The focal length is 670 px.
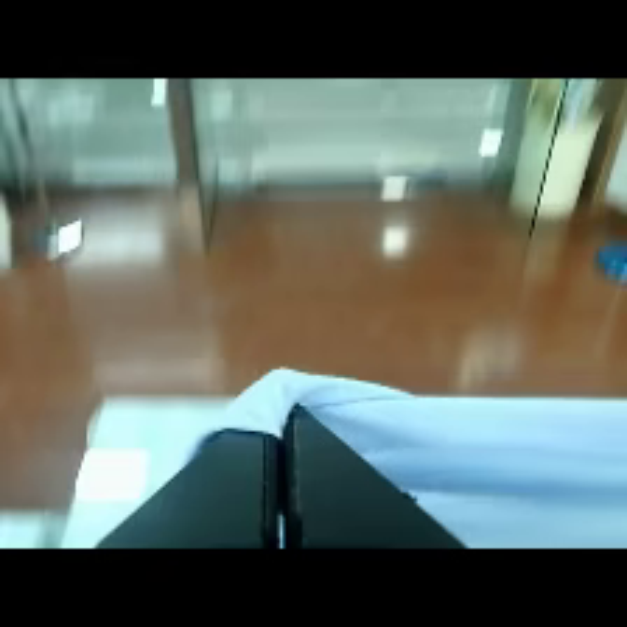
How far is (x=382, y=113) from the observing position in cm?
105.2

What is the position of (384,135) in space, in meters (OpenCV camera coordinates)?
(0.148, -0.301, 1.072)

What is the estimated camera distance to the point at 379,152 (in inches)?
42.75

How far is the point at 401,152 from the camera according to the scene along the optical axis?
108.7cm

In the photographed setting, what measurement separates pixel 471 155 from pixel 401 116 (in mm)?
134

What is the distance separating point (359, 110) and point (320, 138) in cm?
7.4

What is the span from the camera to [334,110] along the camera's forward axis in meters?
1.047

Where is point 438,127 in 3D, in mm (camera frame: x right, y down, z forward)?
(231, -313, 1066)

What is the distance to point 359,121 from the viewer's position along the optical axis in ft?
3.472

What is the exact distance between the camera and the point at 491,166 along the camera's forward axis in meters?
1.092

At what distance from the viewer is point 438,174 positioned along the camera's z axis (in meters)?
1.102

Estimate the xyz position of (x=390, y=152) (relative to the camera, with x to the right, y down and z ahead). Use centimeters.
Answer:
(15.9, -27.8, 108.6)

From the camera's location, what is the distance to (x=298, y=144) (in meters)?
1.074

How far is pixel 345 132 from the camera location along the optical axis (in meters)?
1.067
